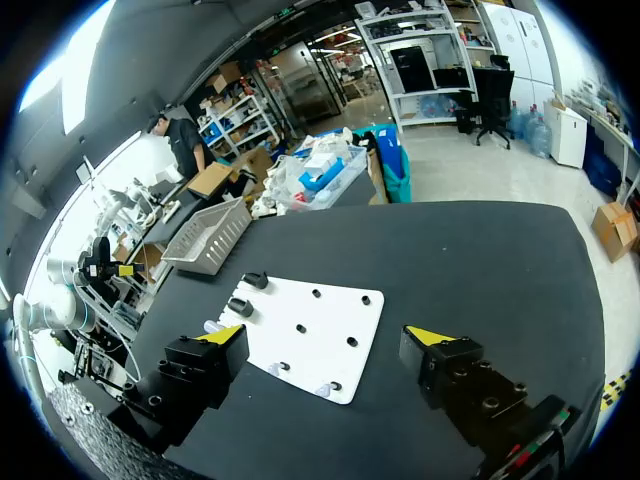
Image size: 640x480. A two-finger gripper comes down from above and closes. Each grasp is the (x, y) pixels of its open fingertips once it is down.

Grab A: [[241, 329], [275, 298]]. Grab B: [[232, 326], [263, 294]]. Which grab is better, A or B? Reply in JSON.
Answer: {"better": "B", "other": "slips"}

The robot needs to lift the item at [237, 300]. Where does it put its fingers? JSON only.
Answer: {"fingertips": [[239, 321], [250, 299]]}

